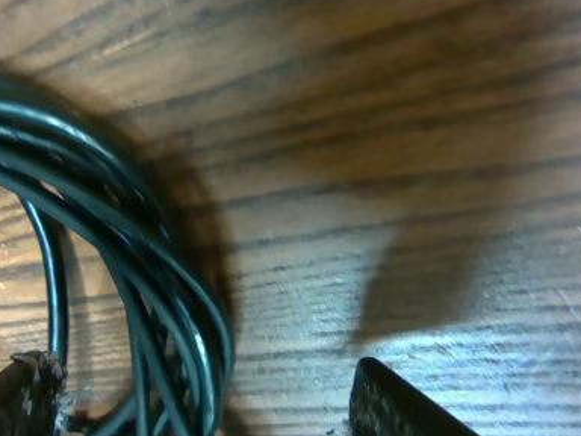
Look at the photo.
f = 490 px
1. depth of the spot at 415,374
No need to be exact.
Around 11 cm.
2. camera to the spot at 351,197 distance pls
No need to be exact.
Around 10 cm.
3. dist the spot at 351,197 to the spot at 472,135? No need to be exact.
Looks like 2 cm.
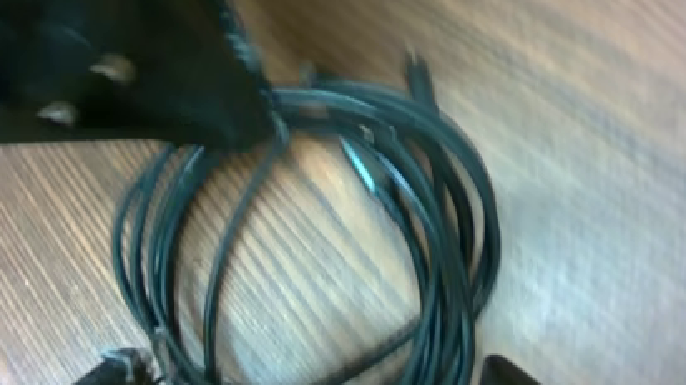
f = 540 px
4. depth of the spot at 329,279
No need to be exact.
Around 21 cm.
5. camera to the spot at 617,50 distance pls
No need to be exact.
Around 20 cm.
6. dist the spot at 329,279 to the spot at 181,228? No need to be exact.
Looks like 7 cm.
